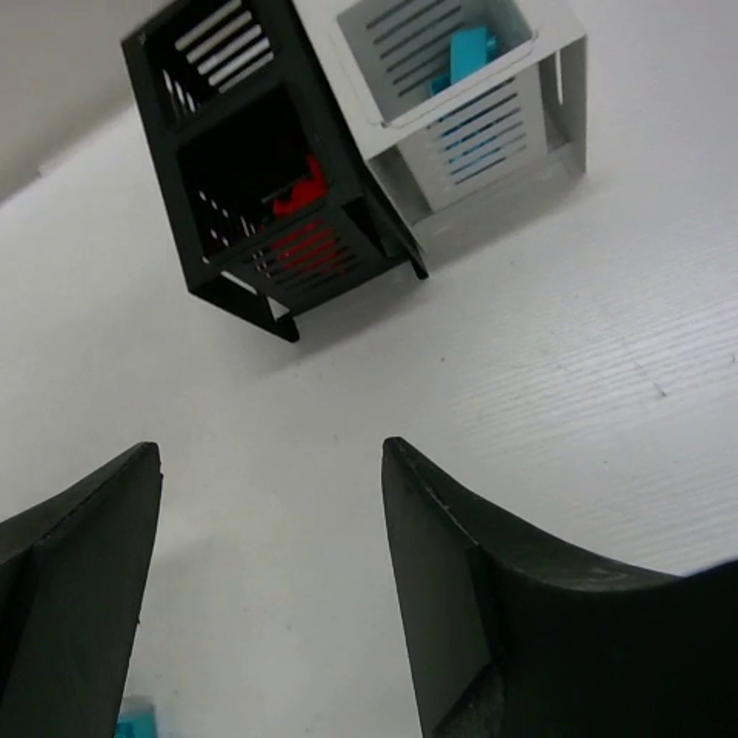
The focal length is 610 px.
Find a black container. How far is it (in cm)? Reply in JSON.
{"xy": [283, 222], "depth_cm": 30.5}
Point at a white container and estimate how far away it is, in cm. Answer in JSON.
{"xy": [448, 149], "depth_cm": 32.0}
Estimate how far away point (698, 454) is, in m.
0.320
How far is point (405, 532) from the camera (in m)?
0.118
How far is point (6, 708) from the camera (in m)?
0.070
